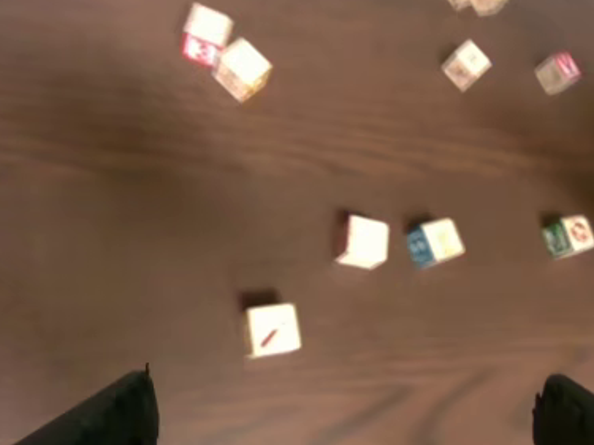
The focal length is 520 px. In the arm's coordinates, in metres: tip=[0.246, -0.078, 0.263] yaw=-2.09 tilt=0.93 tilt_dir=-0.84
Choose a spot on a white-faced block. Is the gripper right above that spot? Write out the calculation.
White-faced block: pixel (274, 336)
Where the gripper would land: (177, 426)
Error right in the picture ~ 0.051 m
Error up in the picture ~ 0.057 m
Picture right, in the arm's axes = (cos(yaw), sin(yaw)) = (cos(-2.09), sin(-2.09)) = (-0.496, -0.868)
Picture up, in the arm's axes = (-sin(yaw), cos(yaw)) = (0.868, -0.496)
Move = error right * picture right + error up * picture up = 0.051 * (-0.496, -0.868) + 0.057 * (0.868, -0.496) = (0.024, -0.073) m
Goal = tip + move = (0.246, -0.078) + (0.024, -0.073) = (0.270, -0.151) m
Distance to move = sqrt(0.024**2 + (-0.073)**2) = 0.077 m
Lined up (within 0.02 m)? 0.077 >= 0.02, so no
